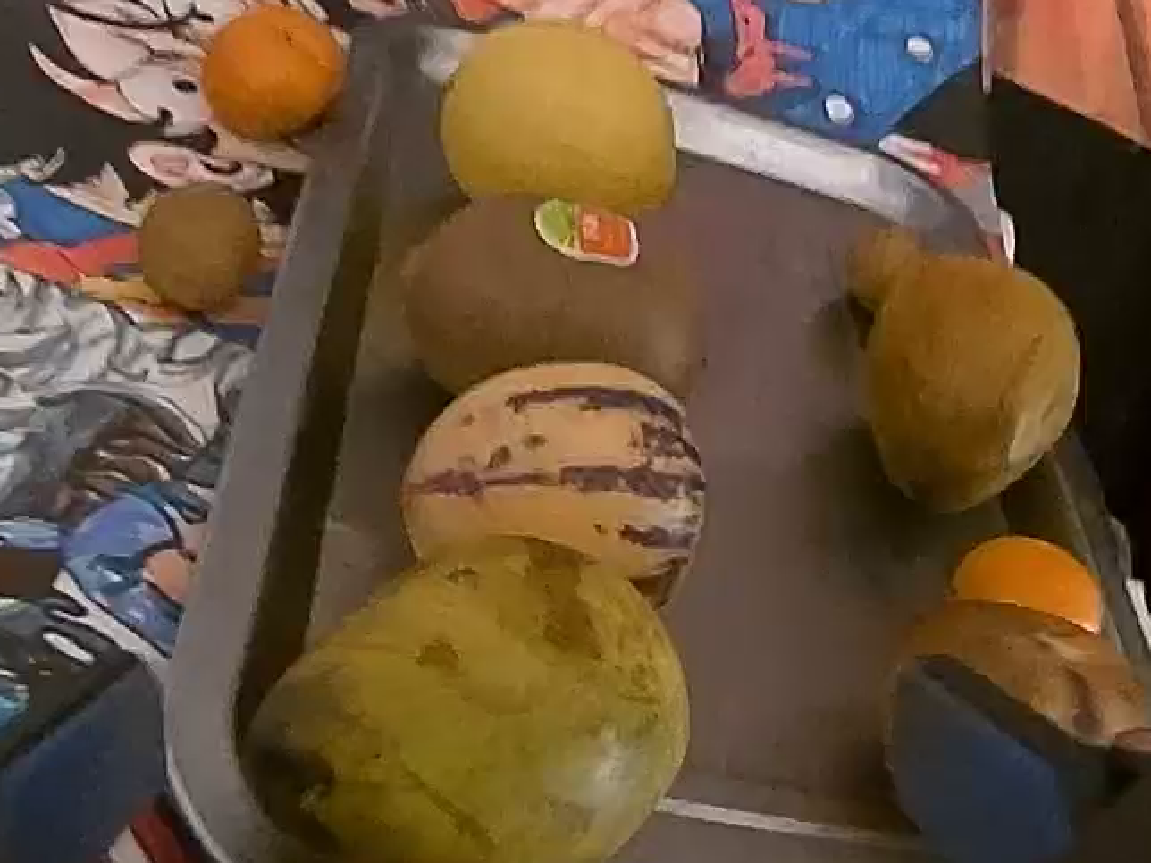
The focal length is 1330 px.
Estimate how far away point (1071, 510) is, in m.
0.308
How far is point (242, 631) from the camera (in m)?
0.204
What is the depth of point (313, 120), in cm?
33.7
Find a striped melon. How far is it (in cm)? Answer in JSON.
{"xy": [556, 479], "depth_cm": 21.5}
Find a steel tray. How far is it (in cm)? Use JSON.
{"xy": [231, 470], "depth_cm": 23.3}
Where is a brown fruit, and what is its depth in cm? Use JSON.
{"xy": [199, 247], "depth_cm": 27.0}
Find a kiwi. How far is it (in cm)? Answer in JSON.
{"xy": [547, 301], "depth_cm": 25.5}
